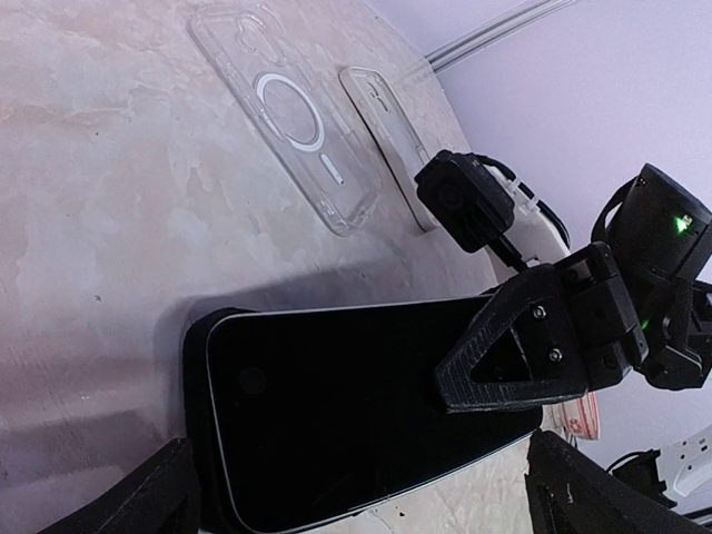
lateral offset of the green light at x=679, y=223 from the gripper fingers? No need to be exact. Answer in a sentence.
Measured left/right from the fingertips, the green light at x=679, y=223 sits 17 cm right.
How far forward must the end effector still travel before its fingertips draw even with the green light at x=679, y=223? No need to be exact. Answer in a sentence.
Along where the gripper points, the separation between its tips and the green light at x=679, y=223 is 9 cm.
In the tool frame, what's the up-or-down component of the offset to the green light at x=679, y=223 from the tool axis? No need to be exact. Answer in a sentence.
The TCP, moving up or down in the tool frame to center on the green light at x=679, y=223, needs to go 4 cm up.
